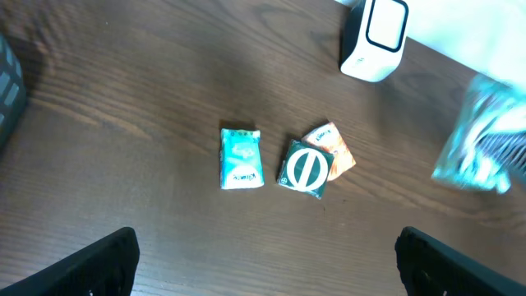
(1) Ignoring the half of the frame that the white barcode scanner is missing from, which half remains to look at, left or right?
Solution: right
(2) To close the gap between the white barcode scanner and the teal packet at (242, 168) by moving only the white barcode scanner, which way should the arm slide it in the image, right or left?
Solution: left
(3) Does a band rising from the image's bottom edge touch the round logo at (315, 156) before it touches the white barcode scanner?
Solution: yes
